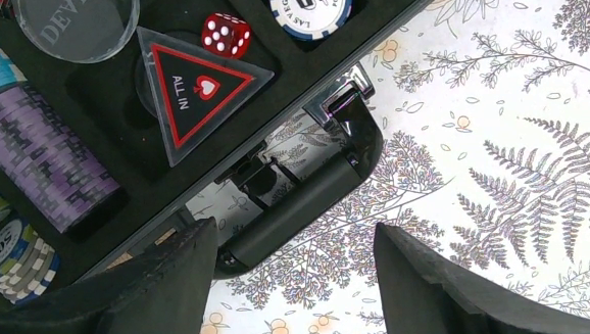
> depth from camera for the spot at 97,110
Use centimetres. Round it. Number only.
23
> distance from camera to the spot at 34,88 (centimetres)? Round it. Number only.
22
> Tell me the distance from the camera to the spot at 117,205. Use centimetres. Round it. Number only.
23
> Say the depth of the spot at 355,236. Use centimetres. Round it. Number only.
28
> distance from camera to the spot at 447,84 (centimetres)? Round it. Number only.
27
